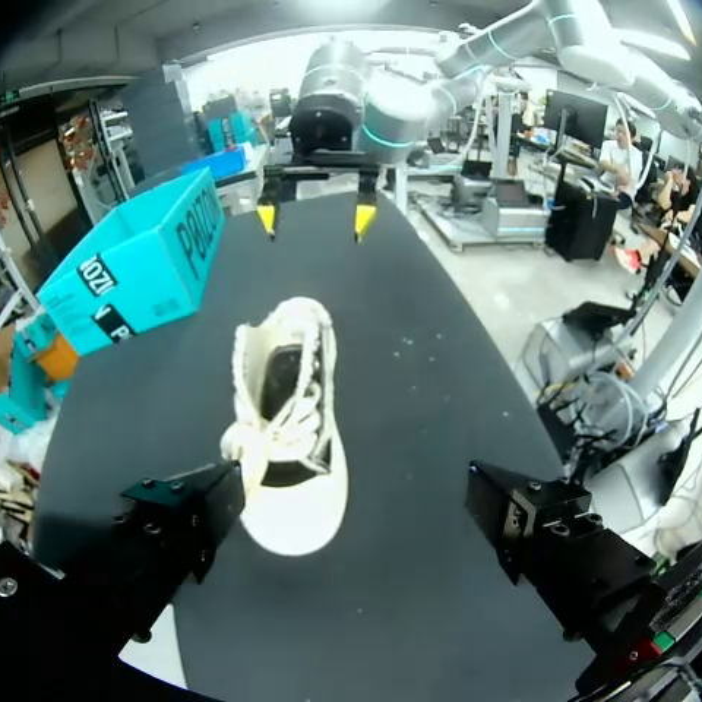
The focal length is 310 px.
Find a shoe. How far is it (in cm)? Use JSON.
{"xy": [284, 439], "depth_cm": 21.0}
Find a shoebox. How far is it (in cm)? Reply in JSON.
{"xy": [135, 277], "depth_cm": 35.6}
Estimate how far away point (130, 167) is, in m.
2.39
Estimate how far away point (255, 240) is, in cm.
57.9
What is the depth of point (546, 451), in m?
0.26
